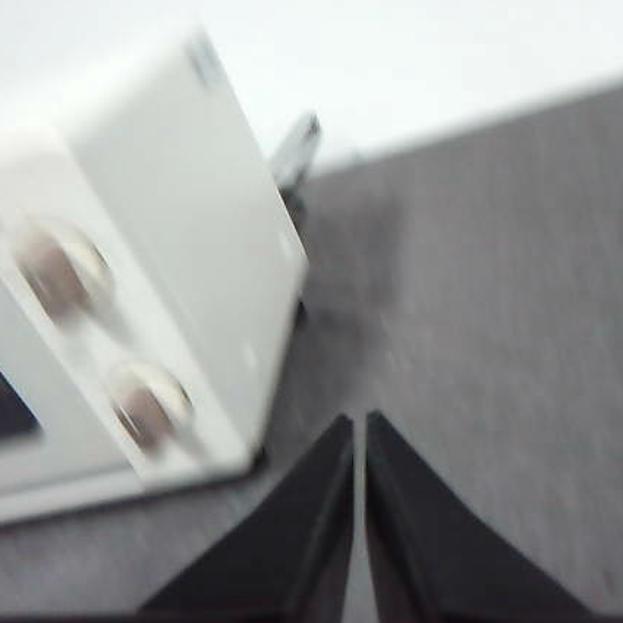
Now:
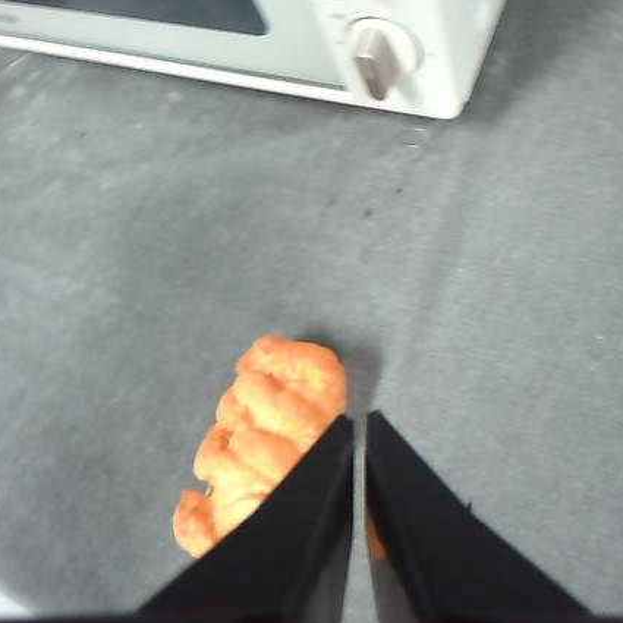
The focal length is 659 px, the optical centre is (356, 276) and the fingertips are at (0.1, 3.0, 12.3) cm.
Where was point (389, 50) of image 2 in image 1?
[149, 395]
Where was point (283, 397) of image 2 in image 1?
out of view
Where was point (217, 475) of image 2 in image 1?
out of view
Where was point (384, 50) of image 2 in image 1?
[145, 396]
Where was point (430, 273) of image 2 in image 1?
out of view
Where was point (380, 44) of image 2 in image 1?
[137, 389]
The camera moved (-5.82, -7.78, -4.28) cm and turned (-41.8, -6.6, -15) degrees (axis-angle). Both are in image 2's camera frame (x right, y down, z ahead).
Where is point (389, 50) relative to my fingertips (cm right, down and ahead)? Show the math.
In image 1: (149, 395)
Lens distortion: small
Without the rotation = (149, 395) rotated by (41.8, 6.6, 15) degrees = (247, -181)
Shift in y = -181 - 50 = -231 px
Pixels from centre = -181 - 276 = -457 px
Depth = (focal length · move down - pixels from centre · move ahead) / shift = (659 · (-7.78) - (-457) · (-4.28)) / (-231) = (-5127.02 - 1955.96) / (-231) = -7082.98 / (-231) = 30.7 cm
Right of the camera = (x - centre x) · depth / focal length = (389 - 356) · 30.7 / 659 = 1.5 cm
Down from the camera = (y - centre y) · depth / focal length = (50 - 276) · 30.7 / 659 = -10.5 cm
Offset = (right, down, depth) - fingertips = (1.5, -10.5, 30.7) - (0.1, 3.0, 12.3) = (1.4, -13.5, 18.4) cm
Between the fingers? no
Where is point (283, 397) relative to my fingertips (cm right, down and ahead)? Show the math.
In image 1: out of view, so can't triangulate
Depth ≈ 30.2 cm
Right of the camera = (x - centre x) · depth / focal length = (283 - 356) · 30.2 / 659 = -3.3 cm
Down from the camera = (y - centre y) · depth / focal length = (397 - 276) · 30.2 / 659 = 5.5 cm
Offset = (right, down, depth) - fingertips = (-3.3, 5.5, 30.2) - (0.1, 3.0, 12.3) = (-3.4, 2.5, 17.9) cm
Between the fingers? no
